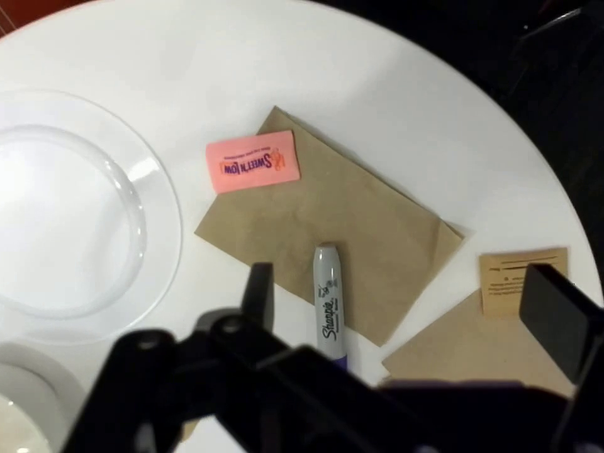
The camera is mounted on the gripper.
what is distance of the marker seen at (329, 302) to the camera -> That's 0.334 m.
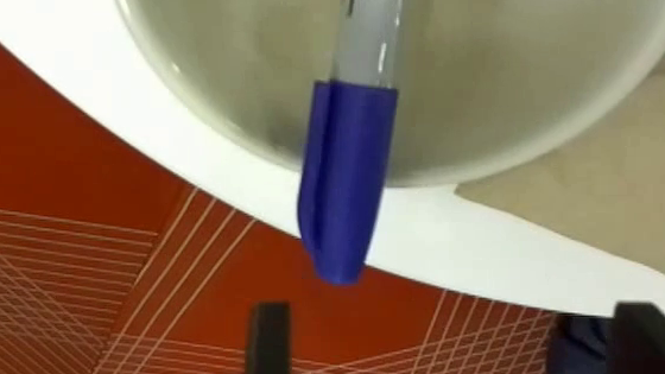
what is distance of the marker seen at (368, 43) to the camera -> That's 0.213 m.
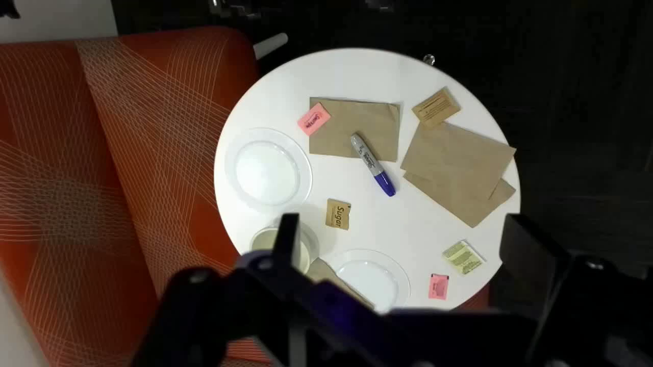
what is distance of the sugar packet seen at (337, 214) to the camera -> That's 0.757 m.
